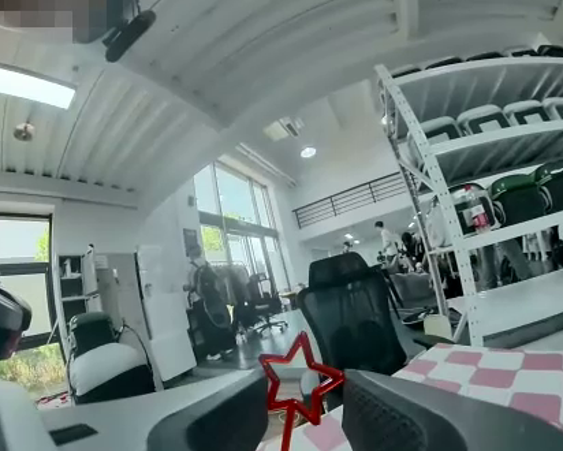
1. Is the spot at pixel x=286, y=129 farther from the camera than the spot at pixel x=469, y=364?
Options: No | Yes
Yes
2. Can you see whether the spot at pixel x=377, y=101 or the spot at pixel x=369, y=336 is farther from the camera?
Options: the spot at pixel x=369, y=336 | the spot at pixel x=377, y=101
the spot at pixel x=377, y=101
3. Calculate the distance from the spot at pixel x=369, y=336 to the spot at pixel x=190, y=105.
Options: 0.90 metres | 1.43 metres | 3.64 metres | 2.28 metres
2.28 metres
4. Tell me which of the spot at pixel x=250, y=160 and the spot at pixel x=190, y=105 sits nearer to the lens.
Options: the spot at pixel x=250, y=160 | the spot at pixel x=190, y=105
the spot at pixel x=190, y=105
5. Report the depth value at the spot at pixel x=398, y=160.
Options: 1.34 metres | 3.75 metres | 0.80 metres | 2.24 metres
1.34 metres
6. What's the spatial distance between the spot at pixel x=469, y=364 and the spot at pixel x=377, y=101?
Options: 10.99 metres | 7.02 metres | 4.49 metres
7.02 metres
